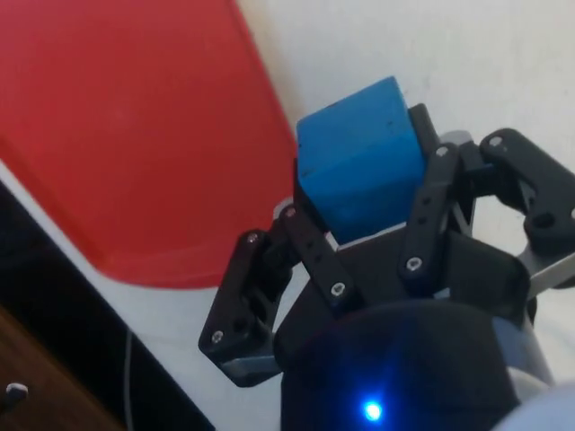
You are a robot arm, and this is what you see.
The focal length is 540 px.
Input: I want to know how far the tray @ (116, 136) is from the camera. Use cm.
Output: 47.3 cm.
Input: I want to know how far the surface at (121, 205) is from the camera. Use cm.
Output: 52.8 cm.
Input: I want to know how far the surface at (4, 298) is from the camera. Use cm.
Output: 87.1 cm.
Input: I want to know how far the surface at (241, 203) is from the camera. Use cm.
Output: 51.0 cm.
